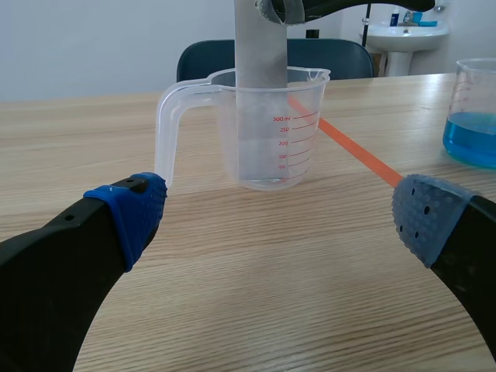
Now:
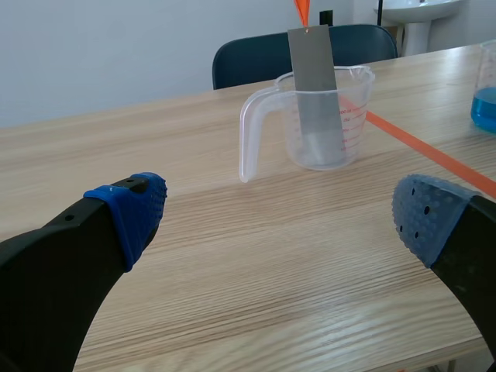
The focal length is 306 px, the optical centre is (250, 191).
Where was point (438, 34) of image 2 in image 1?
[419, 65]
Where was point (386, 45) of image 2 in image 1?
[363, 63]
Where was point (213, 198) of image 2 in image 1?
hidden
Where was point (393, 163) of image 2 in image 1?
[349, 189]
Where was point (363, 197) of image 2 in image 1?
[304, 228]
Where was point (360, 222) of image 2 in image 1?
[293, 263]
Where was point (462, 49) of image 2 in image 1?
[439, 77]
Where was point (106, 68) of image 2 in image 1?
[76, 60]
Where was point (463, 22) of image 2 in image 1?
[442, 56]
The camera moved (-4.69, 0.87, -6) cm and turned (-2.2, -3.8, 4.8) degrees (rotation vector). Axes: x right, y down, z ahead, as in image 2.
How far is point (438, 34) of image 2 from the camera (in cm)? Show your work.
In image 1: (419, 65)
Lens distortion: small
With the camera's turn undone = (419, 65) rotated by (2.2, 3.8, -4.8) degrees = (437, 30)
Shift in y = 30 − 34 = -4 px, too small to triangulate
Depth ≈ 211.4 cm
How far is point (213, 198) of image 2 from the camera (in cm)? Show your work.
In image 1: hidden, so can't triangulate
Depth ≈ 29.2 cm
